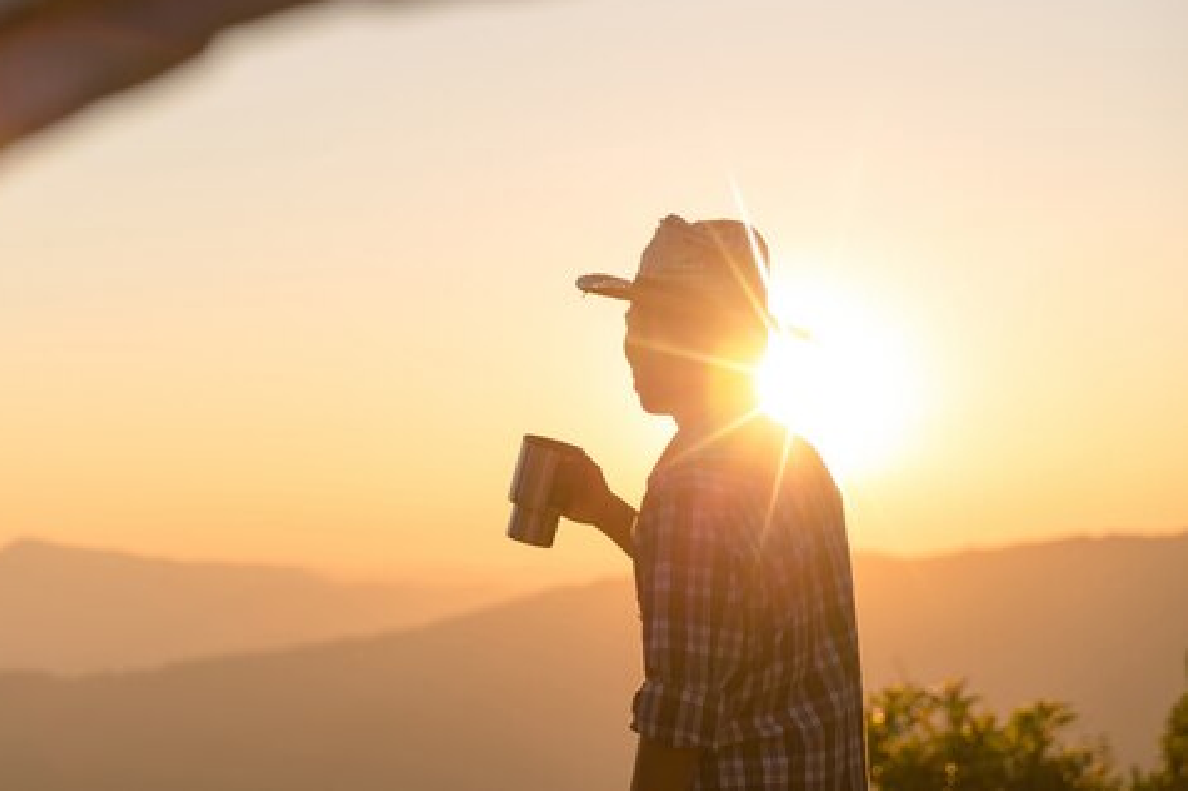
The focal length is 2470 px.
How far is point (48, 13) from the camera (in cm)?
234.5
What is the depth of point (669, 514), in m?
3.061
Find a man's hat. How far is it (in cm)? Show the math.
Location: (694, 266)
Endpoints: (576, 281), (769, 259)
Size in pixels = √((769 - 576)² + (281 - 259)²) = 194 px
True size ≈ 26.8 cm
Depth = focal length · true size / size in pixels = 2470 · 26.8 / 194 = 341.2 cm
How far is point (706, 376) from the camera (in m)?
3.260
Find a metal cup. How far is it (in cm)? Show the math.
Location: (538, 489)
Endpoints: (528, 544), (548, 439)
Size in pixels = √((548 - 528)² + (544 - 439)²) = 107 px
True size ≈ 16.2 cm
Depth = focal length · true size / size in pixels = 2470 · 16.2 / 107 = 374.0 cm
